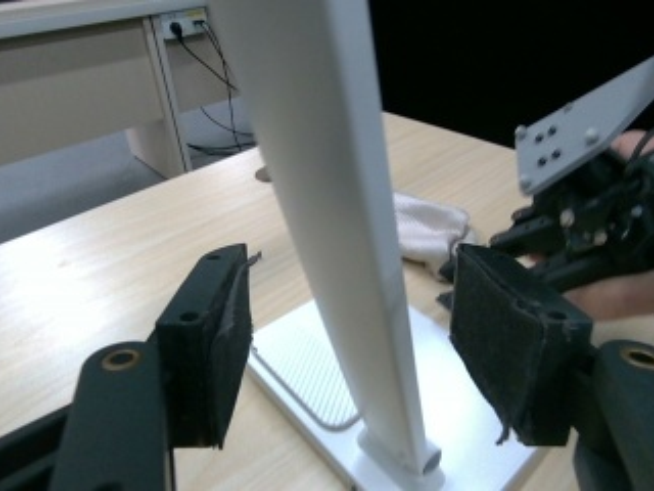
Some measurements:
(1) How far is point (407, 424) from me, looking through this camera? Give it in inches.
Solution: 6.8 inches
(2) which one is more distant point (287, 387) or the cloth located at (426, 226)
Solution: the cloth located at (426, 226)
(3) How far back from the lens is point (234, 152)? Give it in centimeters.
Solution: 213.8 centimeters
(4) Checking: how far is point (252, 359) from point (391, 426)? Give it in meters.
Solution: 0.128 meters
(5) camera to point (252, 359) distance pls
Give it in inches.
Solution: 11.4 inches
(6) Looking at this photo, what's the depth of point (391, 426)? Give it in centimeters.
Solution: 18.6 centimeters
